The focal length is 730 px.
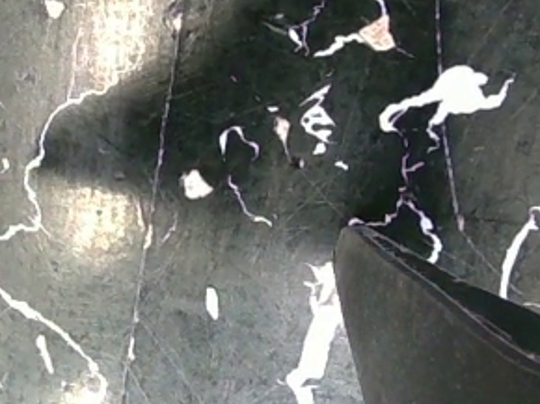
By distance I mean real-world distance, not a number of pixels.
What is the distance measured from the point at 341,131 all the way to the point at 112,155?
0.050 m

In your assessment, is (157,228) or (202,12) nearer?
(202,12)

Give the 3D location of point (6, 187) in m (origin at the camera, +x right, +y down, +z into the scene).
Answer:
(-0.063, -0.003, 0.167)

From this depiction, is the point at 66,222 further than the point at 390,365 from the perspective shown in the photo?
Yes

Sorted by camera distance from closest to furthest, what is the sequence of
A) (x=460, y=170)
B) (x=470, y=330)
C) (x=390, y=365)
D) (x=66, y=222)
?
(x=470, y=330), (x=390, y=365), (x=460, y=170), (x=66, y=222)

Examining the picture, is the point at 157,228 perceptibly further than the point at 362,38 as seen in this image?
Yes

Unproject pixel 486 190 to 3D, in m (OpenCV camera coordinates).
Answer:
(0.041, -0.002, 0.148)

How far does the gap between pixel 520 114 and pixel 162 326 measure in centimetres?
9.0

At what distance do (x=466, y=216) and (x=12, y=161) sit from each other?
9.9 centimetres

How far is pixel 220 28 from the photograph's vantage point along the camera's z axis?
0.144 meters

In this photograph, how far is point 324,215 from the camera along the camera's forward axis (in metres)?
0.156

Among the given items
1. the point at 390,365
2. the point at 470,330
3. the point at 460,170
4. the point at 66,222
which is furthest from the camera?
the point at 66,222

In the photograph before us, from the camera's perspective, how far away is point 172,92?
0.495 ft

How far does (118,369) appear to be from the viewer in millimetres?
182

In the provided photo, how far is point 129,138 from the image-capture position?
0.514ft

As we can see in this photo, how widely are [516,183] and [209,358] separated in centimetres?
7.8

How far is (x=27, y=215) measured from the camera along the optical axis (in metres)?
0.169

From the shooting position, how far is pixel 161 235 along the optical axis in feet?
0.541

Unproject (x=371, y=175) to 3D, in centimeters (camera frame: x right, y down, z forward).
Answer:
(2.0, -0.5, 15.1)

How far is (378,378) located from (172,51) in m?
0.074

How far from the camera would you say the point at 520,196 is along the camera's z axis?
5.82 inches

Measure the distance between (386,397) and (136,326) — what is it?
0.228ft

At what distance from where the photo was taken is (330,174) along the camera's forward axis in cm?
15.2
